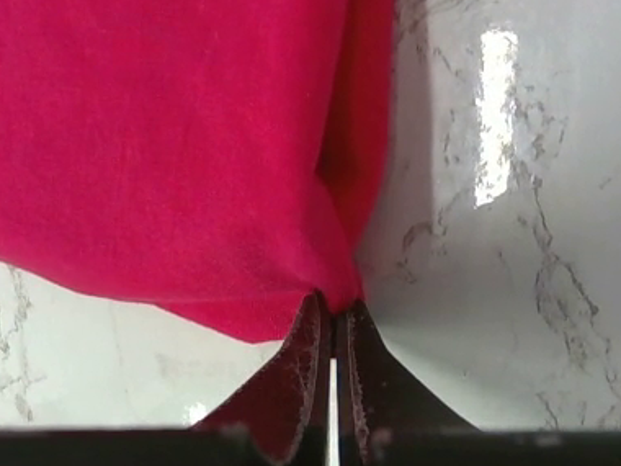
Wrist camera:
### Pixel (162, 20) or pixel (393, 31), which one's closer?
pixel (393, 31)

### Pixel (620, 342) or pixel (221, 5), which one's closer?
pixel (620, 342)

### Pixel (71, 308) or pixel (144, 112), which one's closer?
pixel (144, 112)

